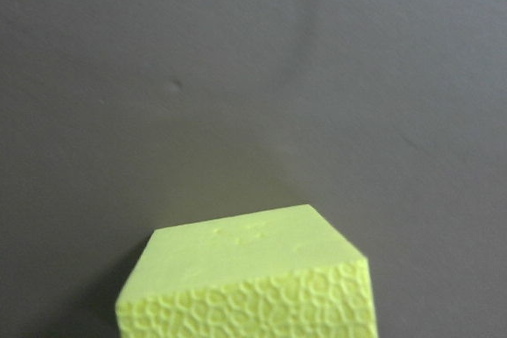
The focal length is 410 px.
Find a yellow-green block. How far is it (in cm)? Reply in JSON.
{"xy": [253, 286], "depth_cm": 9.7}
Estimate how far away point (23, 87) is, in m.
0.153
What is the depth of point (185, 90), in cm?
15.5
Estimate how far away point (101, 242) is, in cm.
15.6
